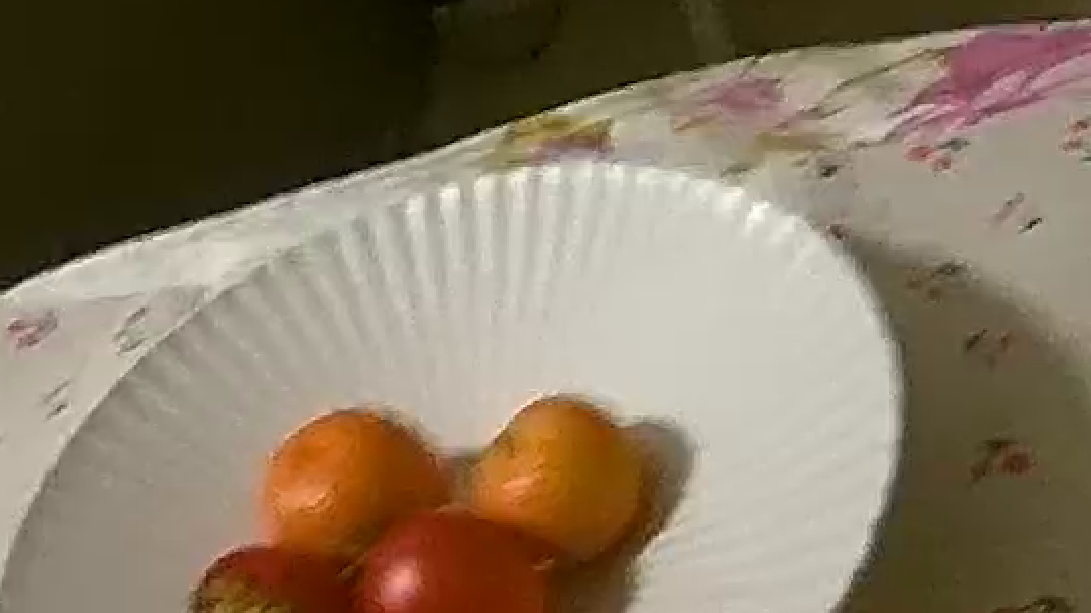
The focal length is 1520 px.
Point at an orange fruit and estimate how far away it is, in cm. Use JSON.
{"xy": [558, 479], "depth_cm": 31.3}
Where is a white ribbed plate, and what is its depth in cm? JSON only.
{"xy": [660, 296], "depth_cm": 35.0}
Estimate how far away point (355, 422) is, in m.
0.339
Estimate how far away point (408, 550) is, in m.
0.304
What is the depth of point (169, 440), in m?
0.379
